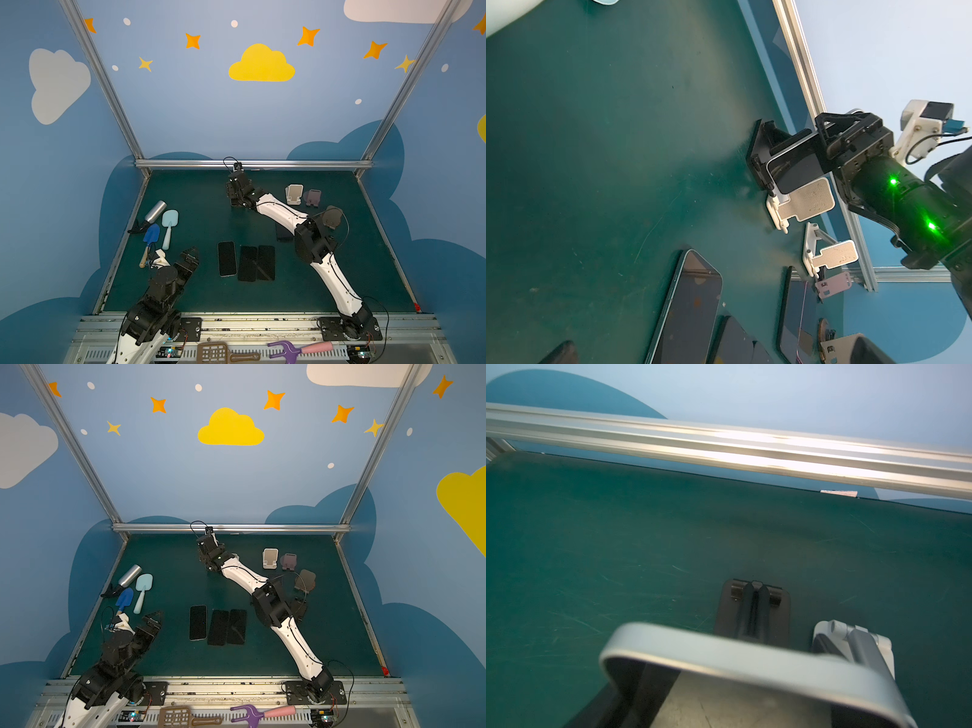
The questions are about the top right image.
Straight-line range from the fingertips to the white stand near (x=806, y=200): 38.4 centimetres.
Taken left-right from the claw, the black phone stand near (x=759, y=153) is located 7.3 centimetres to the right.
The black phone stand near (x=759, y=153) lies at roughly 42.1 centimetres from the camera.
